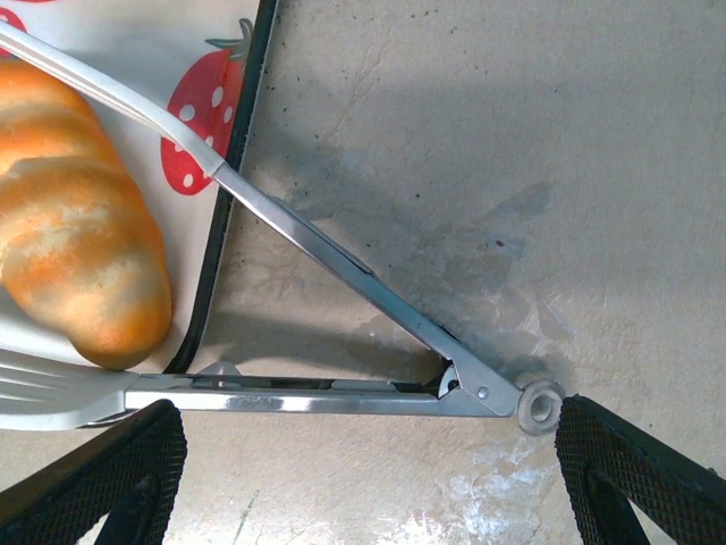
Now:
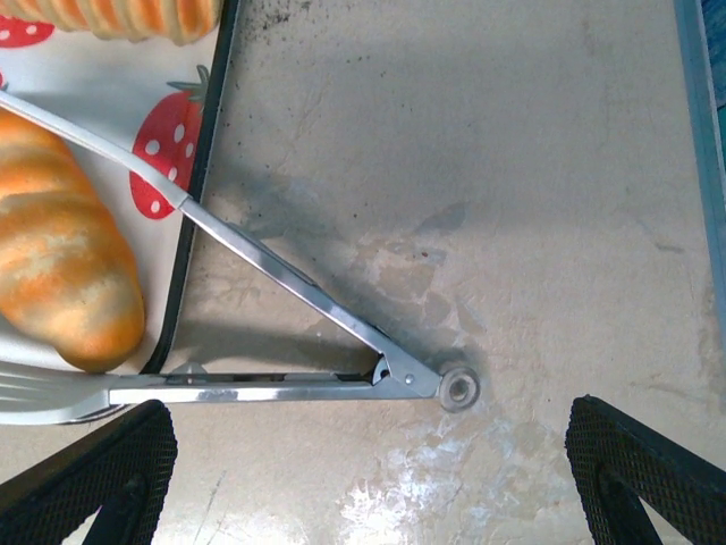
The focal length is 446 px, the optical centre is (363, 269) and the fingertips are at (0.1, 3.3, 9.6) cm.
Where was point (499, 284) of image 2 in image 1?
[590, 282]
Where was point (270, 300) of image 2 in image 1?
[316, 292]
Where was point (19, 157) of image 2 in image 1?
[36, 116]
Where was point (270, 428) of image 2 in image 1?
[312, 443]
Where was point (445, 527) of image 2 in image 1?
out of view
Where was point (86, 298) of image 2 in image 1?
[104, 281]
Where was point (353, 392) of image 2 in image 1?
[414, 406]
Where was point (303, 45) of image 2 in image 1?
out of view
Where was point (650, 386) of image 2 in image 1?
out of view
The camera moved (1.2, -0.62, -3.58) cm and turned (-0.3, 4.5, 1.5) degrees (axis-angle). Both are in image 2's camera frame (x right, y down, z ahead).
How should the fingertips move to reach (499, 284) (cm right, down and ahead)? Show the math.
Same point in image 1: (590, 282)
Lens distortion: small
With the camera's turn undone = (590, 282) rotated by (0.3, -4.5, -1.5) degrees = (548, 274)
Parallax in x = 548 - 499 = 49 px
Pixels from centre = 548 - 363 = 185 px
Depth = (focal length * move right - pixels from centre * move ahead) / parallax = (446 * 1.2 - 185 * (-3.58)) / 49 = (535.2 - (-662.3)) / 49 = 1197.5 / 49 = 24.4 cm
Right of the camera = (x - centre x) * depth / focal length = (499 - 363) * 24.4 / 446 = 7.4 cm
Down from the camera = (y - centre y) * depth / focal length = (284 - 269) * 24.4 / 446 = 0.8 cm
Offset = (right, down, depth) - fingertips = (7.4, 0.8, 24.4) - (0.1, 3.3, 9.6) = (7.3, -2.5, 14.8) cm
Between the fingers? no
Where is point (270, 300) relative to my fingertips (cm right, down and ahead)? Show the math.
Same point in image 1: (316, 292)
Lens distortion: small
With the camera's turn undone = (316, 292) rotated by (0.3, -4.5, -1.5) degrees = (281, 292)
Parallax in x = 281 - 270 = 11 px
Pixels from centre = 281 - 363 = -82 px
Depth = (focal length * move right - pixels from centre * move ahead) / parallax = (446 * 1.2 - (-82) * (-3.58)) / 11 = (535.2 - 293.56) / 11 = 241.64 / 11 = 22.0 cm
Right of the camera = (x - centre x) * depth / focal length = (270 - 363) * 22.0 / 446 = -4.6 cm
Down from the camera = (y - centre y) * depth / focal length = (300 - 269) * 22.0 / 446 = 1.5 cm
Offset = (right, down, depth) - fingertips = (-4.6, 1.5, 22.0) - (0.1, 3.3, 9.6) = (-4.7, -1.8, 12.4) cm
Between the fingers? no
